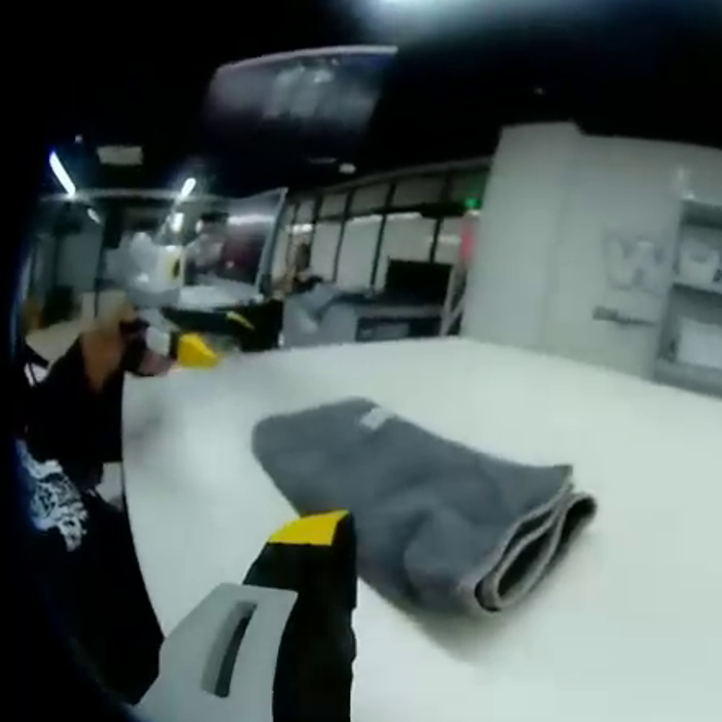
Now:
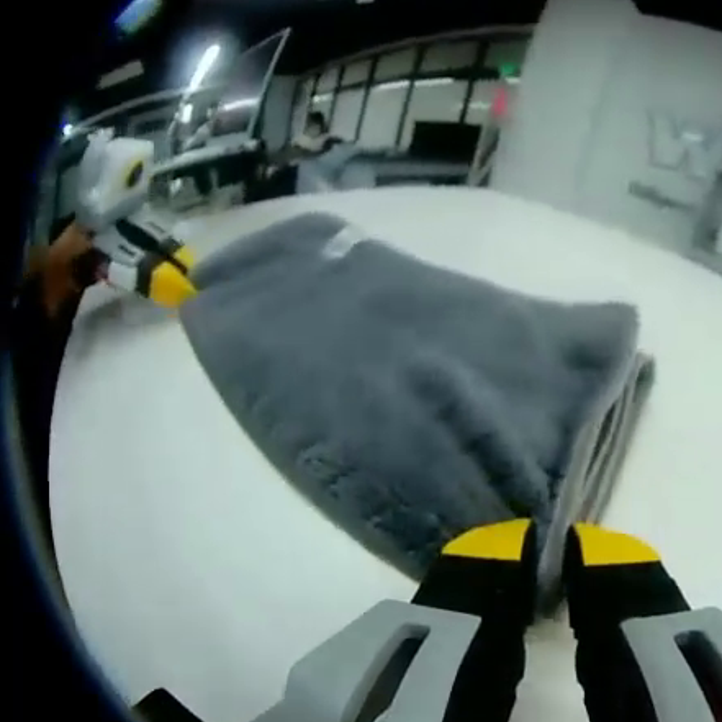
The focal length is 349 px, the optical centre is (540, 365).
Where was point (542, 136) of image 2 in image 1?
[507, 273]
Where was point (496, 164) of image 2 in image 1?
[467, 306]
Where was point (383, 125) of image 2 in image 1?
[360, 263]
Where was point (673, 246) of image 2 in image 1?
[636, 369]
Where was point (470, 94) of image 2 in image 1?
[438, 231]
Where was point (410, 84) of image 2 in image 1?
[382, 219]
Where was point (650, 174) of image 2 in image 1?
[610, 297]
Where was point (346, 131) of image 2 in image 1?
[325, 267]
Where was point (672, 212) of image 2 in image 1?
[634, 329]
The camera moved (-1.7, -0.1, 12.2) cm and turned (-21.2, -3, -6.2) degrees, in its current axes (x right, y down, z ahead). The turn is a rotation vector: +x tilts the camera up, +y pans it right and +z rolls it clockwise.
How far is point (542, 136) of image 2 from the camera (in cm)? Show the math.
In image 1: (507, 273)
Lens distortion: too large to triangulate
Depth by eye ≈ 246.9 cm
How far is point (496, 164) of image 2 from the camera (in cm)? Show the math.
In image 1: (467, 306)
Lens distortion: too large to triangulate
Depth by eye ≈ 268.5 cm
